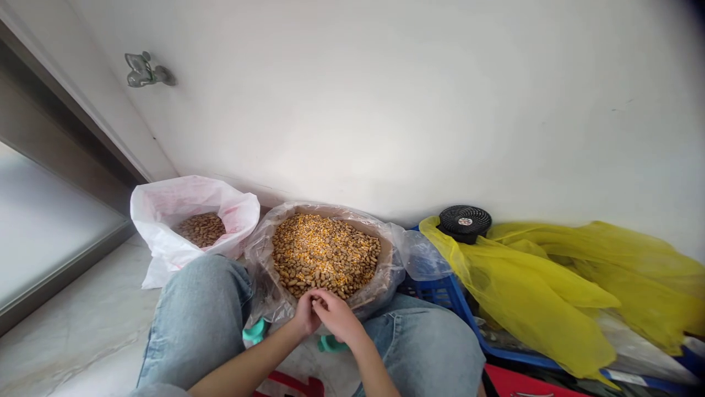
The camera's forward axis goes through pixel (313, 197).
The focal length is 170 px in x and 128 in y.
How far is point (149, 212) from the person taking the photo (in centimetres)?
49.3

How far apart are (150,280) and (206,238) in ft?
0.791

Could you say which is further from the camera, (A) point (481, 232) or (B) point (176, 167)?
(B) point (176, 167)

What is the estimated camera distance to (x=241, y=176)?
2.398 feet

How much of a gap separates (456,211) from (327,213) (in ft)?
1.554

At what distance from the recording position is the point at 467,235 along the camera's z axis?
614 millimetres

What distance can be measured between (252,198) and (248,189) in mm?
133

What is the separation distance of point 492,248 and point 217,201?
39.58 inches

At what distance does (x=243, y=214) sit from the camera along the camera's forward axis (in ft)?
2.121

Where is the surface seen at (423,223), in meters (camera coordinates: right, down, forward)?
(0.383, 0.123, 0.607)

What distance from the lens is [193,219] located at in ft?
2.666

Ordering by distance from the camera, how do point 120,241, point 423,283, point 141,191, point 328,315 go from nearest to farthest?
point 328,315 → point 141,191 → point 423,283 → point 120,241

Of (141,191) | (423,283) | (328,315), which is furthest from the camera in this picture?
(423,283)

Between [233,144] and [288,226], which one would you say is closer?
[233,144]

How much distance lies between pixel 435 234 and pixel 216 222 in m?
0.890

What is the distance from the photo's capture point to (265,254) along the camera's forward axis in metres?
0.529

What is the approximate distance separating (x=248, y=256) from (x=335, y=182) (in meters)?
0.430

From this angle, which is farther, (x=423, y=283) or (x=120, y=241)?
(x=120, y=241)

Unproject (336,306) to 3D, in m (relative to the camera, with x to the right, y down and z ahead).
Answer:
(0.041, 0.279, 0.331)

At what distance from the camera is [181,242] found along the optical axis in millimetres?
417

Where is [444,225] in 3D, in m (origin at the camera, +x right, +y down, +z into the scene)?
(0.469, 0.136, 0.628)

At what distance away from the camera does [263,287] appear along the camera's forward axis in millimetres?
494

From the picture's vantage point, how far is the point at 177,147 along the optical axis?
25.37 inches
